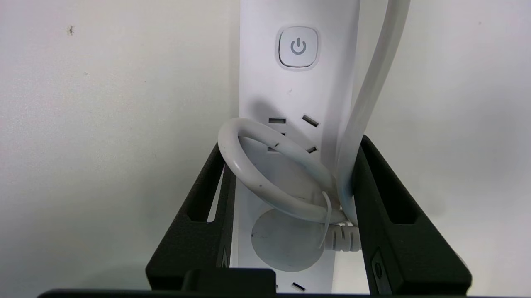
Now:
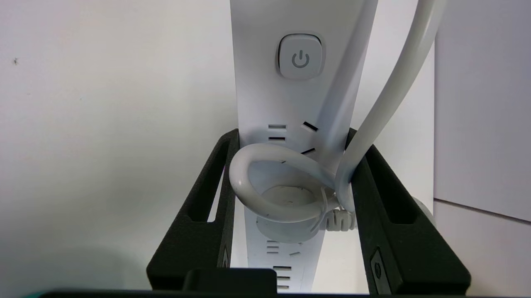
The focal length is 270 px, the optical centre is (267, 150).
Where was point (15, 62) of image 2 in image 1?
[70, 31]
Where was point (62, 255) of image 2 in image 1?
[122, 269]
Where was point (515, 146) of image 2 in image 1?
out of view
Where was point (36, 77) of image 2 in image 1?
[94, 52]
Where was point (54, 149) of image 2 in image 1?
[114, 145]
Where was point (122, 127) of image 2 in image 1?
[193, 120]
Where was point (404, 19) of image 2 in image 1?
out of view
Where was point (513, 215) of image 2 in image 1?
out of view
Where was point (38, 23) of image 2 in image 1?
out of view
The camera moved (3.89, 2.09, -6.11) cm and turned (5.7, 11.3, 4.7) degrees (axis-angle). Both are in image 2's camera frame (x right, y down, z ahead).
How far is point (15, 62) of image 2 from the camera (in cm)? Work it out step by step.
In image 1: (70, 31)
Lens distortion: small
Without the rotation = (70, 31) rotated by (-5.7, -11.3, -4.7) degrees = (-26, 64)
Parallax in x = -26 - 15 = -41 px
Pixels from centre = -26 - 267 = -293 px
Depth = (focal length * move right - pixels from centre * move ahead) / parallax = (270 * 3.89 - (-293) * (-6.11)) / (-41) = (1050.3 - 1790.23) / (-41) = -739.93 / (-41) = 18.0 cm
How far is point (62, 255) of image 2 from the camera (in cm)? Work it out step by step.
In image 1: (122, 269)
Lens distortion: small
Without the rotation = (122, 269) rotated by (-5.7, -11.3, -4.7) degrees = (47, 340)
Parallax in y = 340 - 255 = 85 px
Pixels from centre = 340 - 150 = 190 px
Depth = (focal length * move down - pixels from centre * move ahead) / parallax = (270 * 2.09 - 190 * (-6.11)) / 85 = (564.3 - (-1160.9)) / 85 = 1725.2 / 85 = 20.3 cm
